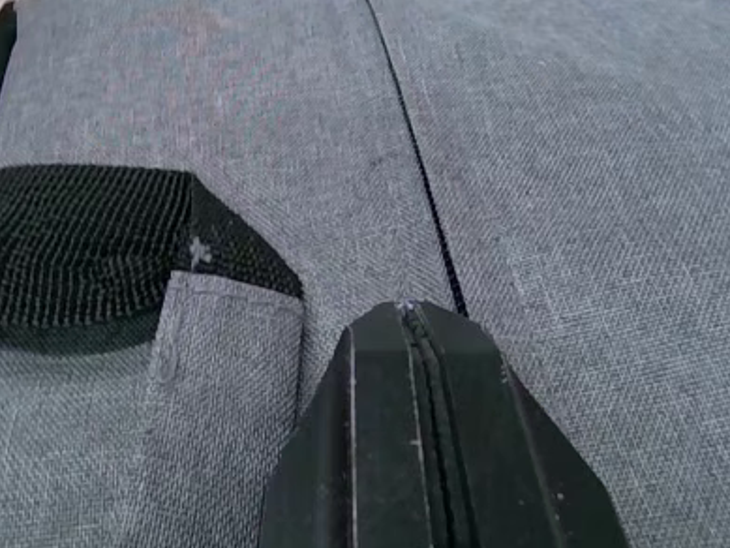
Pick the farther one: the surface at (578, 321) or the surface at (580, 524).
The surface at (578, 321)

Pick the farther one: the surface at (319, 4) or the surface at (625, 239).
The surface at (319, 4)

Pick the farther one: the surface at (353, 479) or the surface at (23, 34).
The surface at (23, 34)

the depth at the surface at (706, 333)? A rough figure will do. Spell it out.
Four inches

